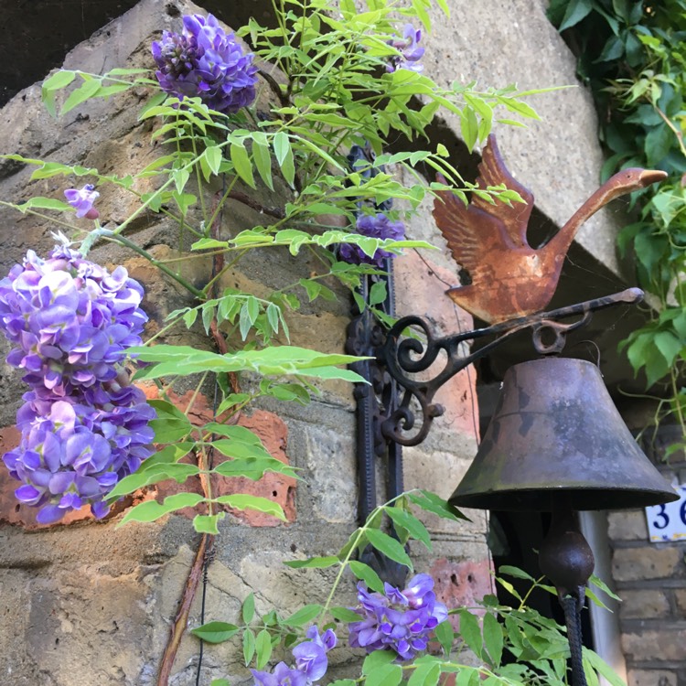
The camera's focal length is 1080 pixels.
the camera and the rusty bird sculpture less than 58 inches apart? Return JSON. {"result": true}
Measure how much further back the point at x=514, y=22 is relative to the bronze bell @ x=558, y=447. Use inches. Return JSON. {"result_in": 14.8}
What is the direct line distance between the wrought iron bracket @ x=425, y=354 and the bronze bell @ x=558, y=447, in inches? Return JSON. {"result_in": 4.7}
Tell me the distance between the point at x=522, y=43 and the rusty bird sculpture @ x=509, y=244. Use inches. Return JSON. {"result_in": 15.1}
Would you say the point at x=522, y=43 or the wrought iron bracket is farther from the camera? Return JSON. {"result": "point at x=522, y=43"}
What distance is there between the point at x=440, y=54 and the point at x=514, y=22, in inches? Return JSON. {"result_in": 6.6}
